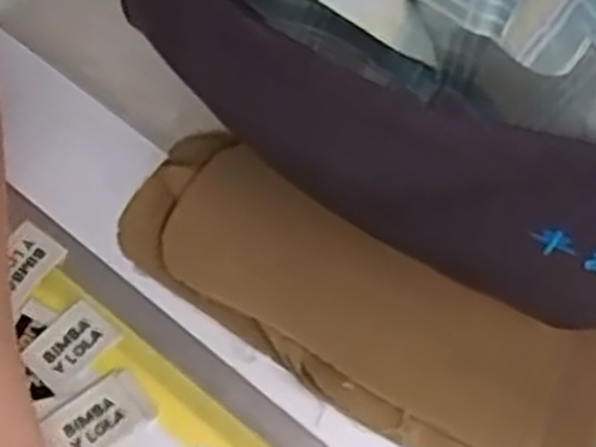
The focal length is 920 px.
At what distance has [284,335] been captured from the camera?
41.2 centimetres

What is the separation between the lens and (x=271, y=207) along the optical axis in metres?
0.443

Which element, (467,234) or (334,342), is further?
(334,342)

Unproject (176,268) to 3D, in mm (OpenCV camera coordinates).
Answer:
(-56, 21, 426)

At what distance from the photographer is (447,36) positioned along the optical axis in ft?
0.995

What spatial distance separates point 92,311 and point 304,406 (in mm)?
107

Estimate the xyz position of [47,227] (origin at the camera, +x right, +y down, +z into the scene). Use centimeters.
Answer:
(-11.9, 0.2, 43.9)

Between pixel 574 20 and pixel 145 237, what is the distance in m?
0.253

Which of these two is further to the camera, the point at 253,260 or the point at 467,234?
the point at 253,260

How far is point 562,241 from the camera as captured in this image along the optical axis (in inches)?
12.94

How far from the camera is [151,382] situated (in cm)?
41.5

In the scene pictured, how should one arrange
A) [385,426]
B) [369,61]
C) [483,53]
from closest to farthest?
[483,53] < [369,61] < [385,426]

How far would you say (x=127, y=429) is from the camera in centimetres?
40.9

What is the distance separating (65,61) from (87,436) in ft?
0.656

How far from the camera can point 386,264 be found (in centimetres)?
43.9

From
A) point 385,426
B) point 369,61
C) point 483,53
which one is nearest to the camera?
point 483,53

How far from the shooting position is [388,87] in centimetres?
33.6

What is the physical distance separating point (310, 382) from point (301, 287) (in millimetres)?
44

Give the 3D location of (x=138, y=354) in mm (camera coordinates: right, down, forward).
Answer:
(-72, 59, 421)

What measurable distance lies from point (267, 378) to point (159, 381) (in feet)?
0.160

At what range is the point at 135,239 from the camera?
1.436 ft

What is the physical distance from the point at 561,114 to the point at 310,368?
0.175 m

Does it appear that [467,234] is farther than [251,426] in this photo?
No
